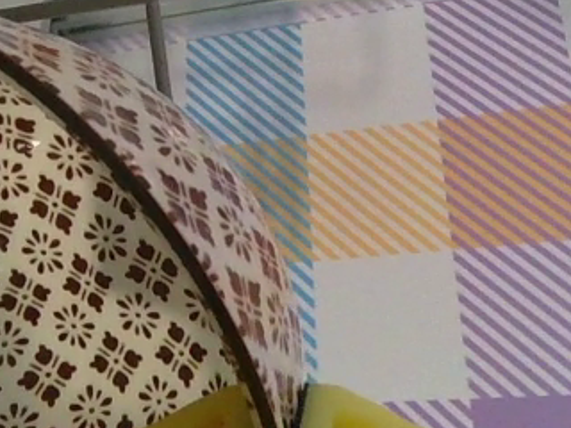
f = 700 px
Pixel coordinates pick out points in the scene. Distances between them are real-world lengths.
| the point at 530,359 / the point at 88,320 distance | 32.9 cm. |
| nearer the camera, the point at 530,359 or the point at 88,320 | The point at 88,320. |
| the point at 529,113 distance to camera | 45.0 cm. |
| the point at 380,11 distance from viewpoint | 49.2 cm. |
